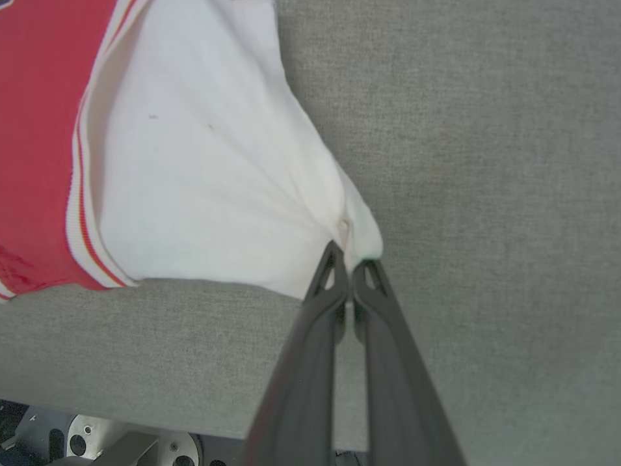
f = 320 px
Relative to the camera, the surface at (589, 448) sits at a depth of fourteen centimetres.
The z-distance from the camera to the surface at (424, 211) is fourteen centimetres.
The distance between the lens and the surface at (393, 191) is fourteen centimetres.
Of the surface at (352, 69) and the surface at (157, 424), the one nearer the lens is the surface at (352, 69).
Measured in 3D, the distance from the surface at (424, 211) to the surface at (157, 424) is eighteen centimetres.
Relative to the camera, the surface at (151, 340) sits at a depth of seventeen centimetres.
